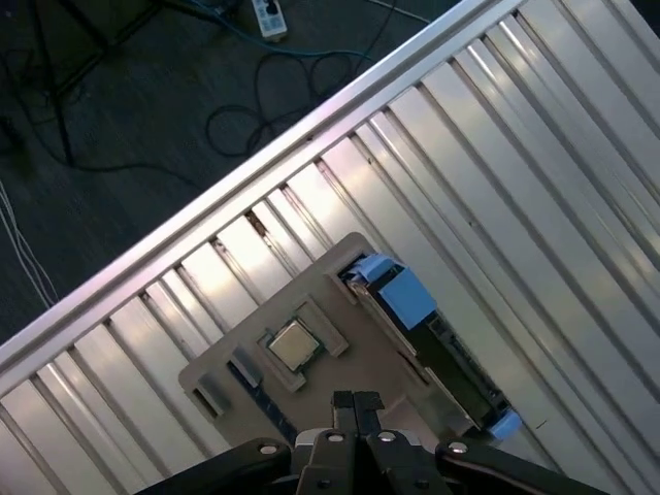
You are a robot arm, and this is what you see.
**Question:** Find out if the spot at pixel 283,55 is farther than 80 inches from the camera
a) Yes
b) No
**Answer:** b)

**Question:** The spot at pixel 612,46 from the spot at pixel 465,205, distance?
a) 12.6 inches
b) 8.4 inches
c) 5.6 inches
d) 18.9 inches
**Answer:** b)

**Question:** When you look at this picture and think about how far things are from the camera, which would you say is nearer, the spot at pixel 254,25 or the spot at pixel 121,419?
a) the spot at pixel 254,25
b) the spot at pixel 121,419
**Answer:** b)

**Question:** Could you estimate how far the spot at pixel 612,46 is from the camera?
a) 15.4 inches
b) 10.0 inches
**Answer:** a)

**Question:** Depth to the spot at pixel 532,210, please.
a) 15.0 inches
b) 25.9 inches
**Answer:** a)

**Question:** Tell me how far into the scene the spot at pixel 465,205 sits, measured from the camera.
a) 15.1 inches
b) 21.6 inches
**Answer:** a)

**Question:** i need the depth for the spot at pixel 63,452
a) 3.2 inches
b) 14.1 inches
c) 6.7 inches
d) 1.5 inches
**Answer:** b)

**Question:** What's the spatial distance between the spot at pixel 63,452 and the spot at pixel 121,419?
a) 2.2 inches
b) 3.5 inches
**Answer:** a)

